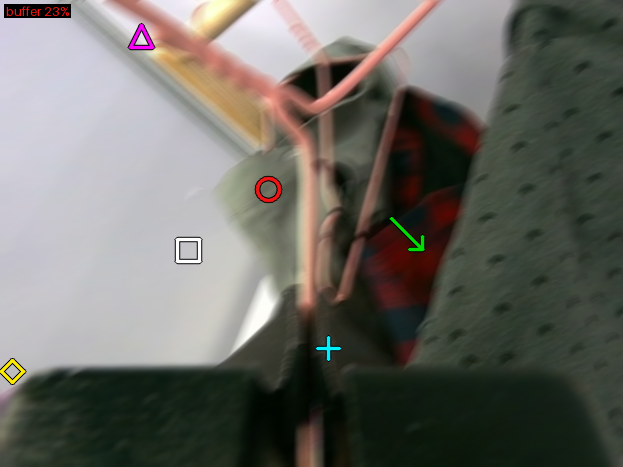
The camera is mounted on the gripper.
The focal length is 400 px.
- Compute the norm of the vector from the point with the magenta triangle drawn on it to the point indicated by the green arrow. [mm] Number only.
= 816
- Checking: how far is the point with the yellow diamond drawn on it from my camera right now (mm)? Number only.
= 722
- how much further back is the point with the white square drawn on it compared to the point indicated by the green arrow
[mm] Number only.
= 592
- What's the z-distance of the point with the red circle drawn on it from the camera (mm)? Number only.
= 408
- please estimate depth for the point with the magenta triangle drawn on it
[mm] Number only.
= 879
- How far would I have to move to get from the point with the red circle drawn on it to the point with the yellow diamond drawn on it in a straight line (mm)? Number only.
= 663
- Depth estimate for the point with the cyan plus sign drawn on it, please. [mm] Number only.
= 86
